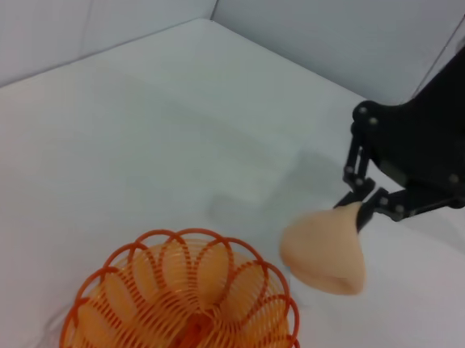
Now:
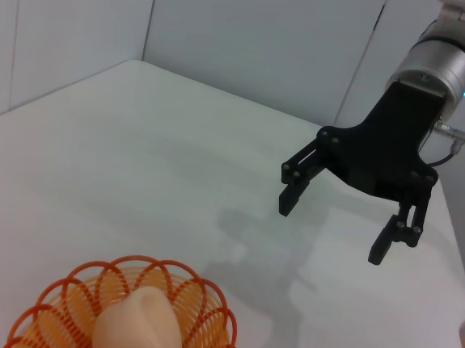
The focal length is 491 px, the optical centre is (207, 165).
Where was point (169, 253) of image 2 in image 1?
[227, 227]
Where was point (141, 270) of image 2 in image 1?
[205, 244]
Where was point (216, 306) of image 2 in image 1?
[277, 292]
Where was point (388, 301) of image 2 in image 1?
[445, 307]
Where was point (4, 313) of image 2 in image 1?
[67, 266]
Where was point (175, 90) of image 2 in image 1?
[241, 54]
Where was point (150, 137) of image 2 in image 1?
[214, 103]
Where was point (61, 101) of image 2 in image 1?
[130, 55]
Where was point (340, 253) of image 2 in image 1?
[399, 249]
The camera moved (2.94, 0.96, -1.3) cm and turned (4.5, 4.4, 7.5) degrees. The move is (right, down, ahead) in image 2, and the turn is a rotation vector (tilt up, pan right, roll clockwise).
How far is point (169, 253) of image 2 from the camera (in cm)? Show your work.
Match in image 1: (227, 227)
Lens distortion: small
Corrected for the turn = (227, 227) rotated by (-4.5, -4.4, -7.5) degrees = (200, 266)
Shift in x = 200 - 169 = 31 px
Pixels from centre = 200 - 207 = -7 px
Depth = (focal length * move right - pixels from centre * move ahead) / shift = (491 * 2.94 - (-7) * (-1.3)) / 31 = (1443.54 - 9.1) / 31 = 1434.44 / 31 = 46.3 cm
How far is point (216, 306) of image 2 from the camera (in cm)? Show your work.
Match in image 1: (277, 292)
Lens distortion: small
Corrected for the turn = (277, 292) rotated by (-4.5, -4.4, -7.5) degrees = (259, 325)
Shift in x = 259 - 216 = 43 px
Pixels from centre = 259 - 207 = 52 px
Depth = (focal length * move right - pixels from centre * move ahead) / shift = (491 * 2.94 - 52 * (-1.3)) / 43 = (1443.54 - (-67.6)) / 43 = 1511.14 / 43 = 35.1 cm
